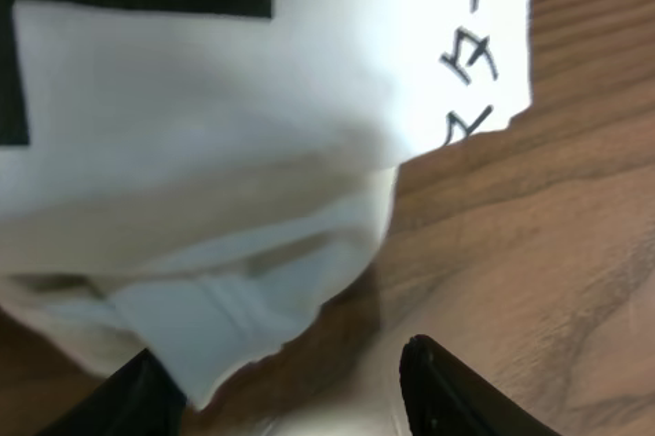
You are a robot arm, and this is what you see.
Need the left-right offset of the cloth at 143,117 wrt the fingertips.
Left by 0.8 inches.
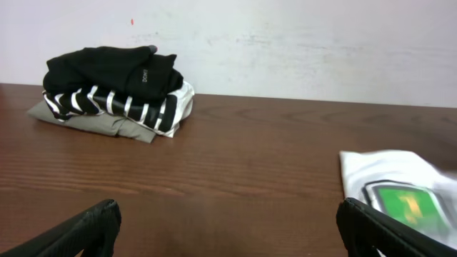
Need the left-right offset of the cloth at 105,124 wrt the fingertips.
Left by 8.5 inches.
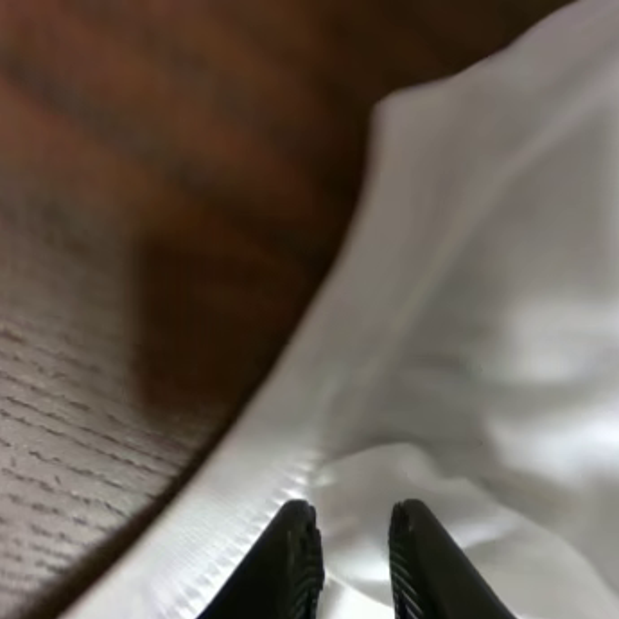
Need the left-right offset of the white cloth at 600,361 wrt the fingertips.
Right by 2.1 inches.
